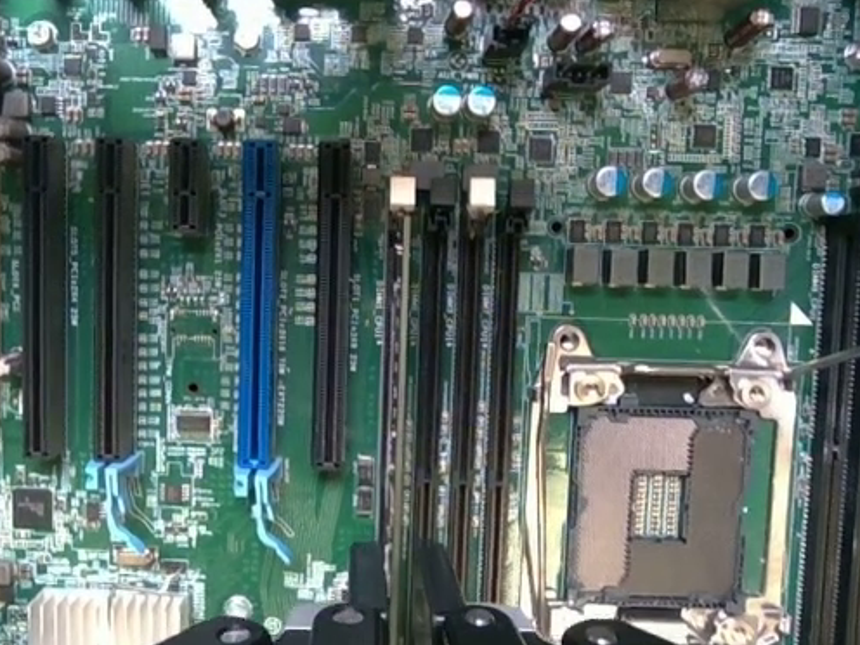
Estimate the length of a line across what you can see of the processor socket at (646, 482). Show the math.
True size ~ 7.9 cm
Opposite edges: (528, 477), (793, 490)
Apparent size = sqrt((793 - 528)**2 + (490 - 477)**2) = 265 px
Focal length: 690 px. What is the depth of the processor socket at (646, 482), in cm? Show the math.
Depth = focal length * true size / apparent size = 690 * 7.9 / 265 = 20.6 cm
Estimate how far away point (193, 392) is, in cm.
20.0
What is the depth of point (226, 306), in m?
0.20
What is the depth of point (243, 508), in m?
0.20
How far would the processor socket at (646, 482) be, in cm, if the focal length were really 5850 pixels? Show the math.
Depth = focal length * true size / apparent size = 5850 * 7.9 / 265 = 174.4 cm
